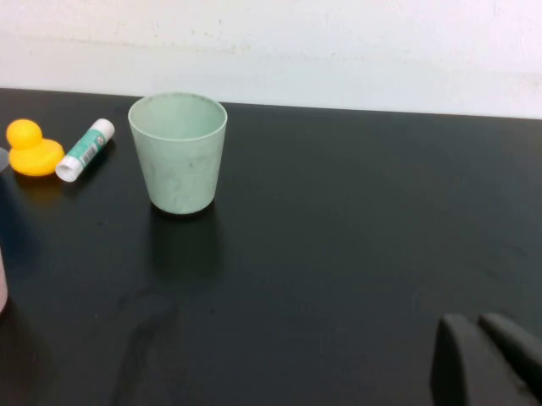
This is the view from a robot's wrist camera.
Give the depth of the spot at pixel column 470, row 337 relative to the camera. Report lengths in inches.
Roughly 3.9 in.
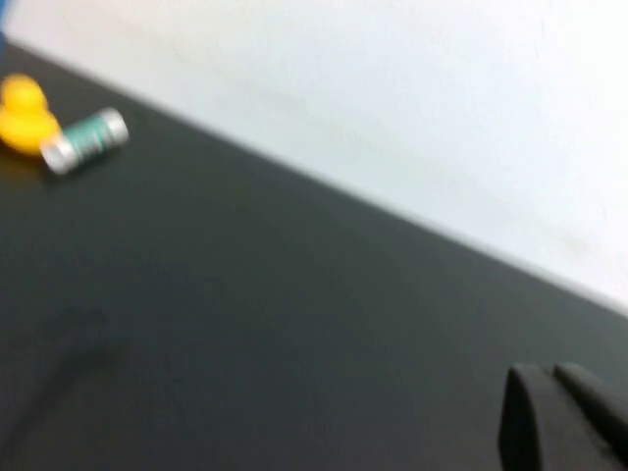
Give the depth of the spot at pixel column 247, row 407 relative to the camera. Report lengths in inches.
Roughly 14.1 in.
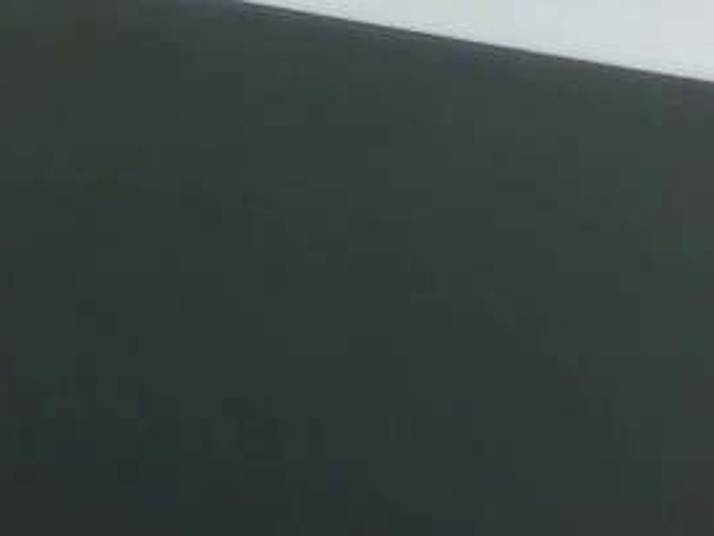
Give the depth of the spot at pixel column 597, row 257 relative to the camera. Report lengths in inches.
Roughly 23.7 in.
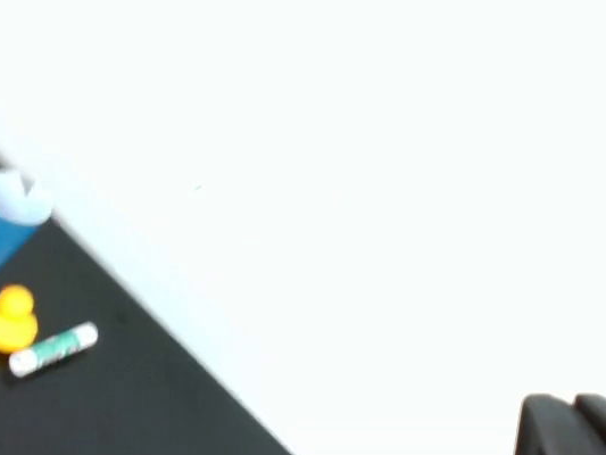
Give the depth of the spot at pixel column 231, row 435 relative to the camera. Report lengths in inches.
Roughly 29.5 in.
